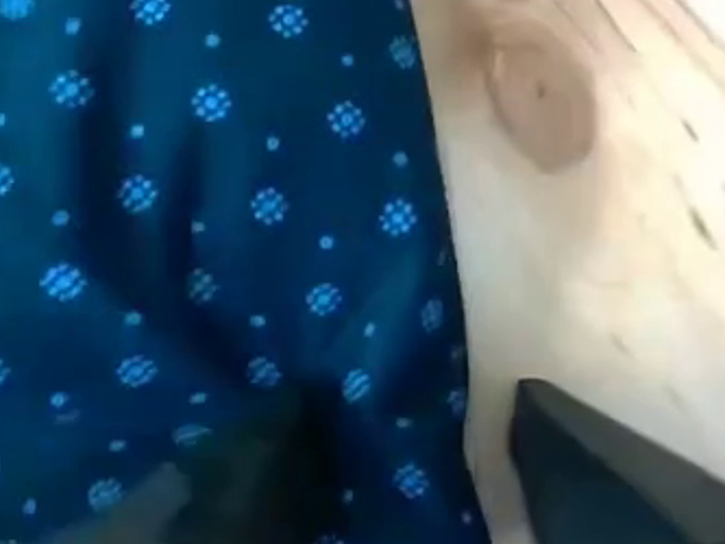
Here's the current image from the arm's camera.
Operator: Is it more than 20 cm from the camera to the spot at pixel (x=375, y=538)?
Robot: No
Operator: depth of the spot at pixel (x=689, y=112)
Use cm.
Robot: 10.8 cm
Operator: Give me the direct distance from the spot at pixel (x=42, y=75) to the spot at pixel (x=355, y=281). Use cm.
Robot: 5.5 cm
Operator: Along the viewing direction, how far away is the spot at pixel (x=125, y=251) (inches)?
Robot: 4.1 in
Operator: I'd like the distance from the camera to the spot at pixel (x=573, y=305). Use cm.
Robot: 10.4 cm
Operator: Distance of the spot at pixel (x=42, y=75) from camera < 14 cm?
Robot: Yes
